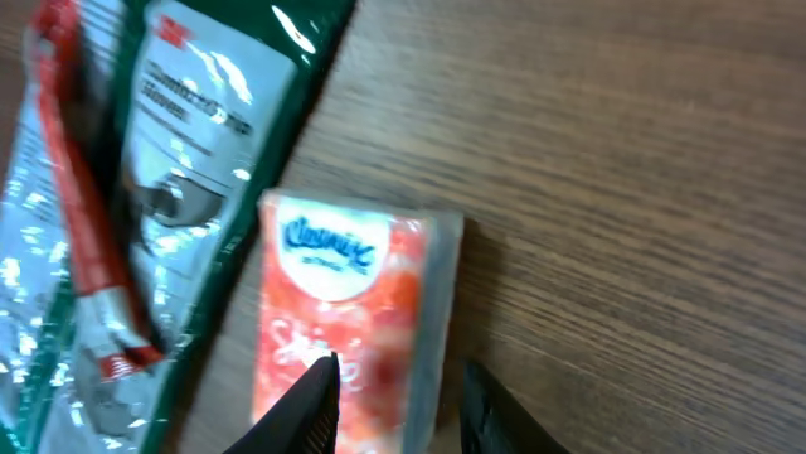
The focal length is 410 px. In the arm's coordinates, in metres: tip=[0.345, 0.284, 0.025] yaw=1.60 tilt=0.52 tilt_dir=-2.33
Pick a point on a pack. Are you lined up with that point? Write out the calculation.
Pack: pixel (346, 290)
Where the gripper would land: (415, 358)
Gap right in the picture ≈ -0.019 m
Gap up in the picture ≈ 0.017 m
Picture right, in the arm's axes = (cos(yaw), sin(yaw)) = (cos(1.60), sin(1.60)) = (-0.029, 1.000)
Picture up, in the arm's axes = (-sin(yaw), cos(yaw)) = (-1.000, -0.029)
Move = gap right × picture right + gap up × picture up = -0.019 × (-0.029, 1.000) + 0.017 × (-1.000, -0.029) = (-0.016, -0.019) m
Goal = tip + move = (0.345, 0.284) + (-0.016, -0.019) = (0.329, 0.265) m
Length of the move = √((-0.016)² + (-0.019)²) = 0.025 m
Lined up (within 0.02 m)? 0.025 ≥ 0.02, so no
